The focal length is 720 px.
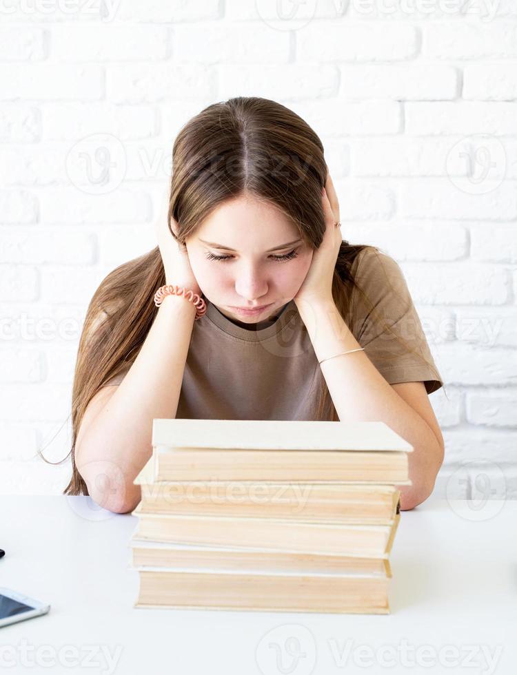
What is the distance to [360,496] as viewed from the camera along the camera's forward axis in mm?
567

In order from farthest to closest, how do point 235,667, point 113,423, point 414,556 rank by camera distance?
point 113,423 > point 414,556 > point 235,667

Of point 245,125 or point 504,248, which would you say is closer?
point 245,125

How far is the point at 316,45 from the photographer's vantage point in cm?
155

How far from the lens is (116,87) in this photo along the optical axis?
158 cm

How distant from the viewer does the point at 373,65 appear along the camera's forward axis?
1.55 meters

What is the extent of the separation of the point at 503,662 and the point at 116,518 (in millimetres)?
491

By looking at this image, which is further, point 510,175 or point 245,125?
point 510,175

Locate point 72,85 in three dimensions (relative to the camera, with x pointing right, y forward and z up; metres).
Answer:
(-0.41, 1.58, 0.55)

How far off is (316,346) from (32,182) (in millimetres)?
879

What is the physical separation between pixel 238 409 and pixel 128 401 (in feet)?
0.88

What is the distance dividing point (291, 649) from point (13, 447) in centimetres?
126

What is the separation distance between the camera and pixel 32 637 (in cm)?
55

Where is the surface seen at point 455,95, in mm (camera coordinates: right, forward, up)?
(422, 1547, 519)

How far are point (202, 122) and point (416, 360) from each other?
1.56ft

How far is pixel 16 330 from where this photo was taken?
1.61 m

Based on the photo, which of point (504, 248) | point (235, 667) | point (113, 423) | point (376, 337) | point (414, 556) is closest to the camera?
point (235, 667)

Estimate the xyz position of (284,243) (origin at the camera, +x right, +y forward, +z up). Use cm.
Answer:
(3, 94, 12)

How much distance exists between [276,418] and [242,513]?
2.08ft

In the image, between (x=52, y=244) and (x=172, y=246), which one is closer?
(x=172, y=246)

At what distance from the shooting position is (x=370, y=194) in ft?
5.12

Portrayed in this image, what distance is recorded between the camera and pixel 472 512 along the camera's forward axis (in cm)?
87

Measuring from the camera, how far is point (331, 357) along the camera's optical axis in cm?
102
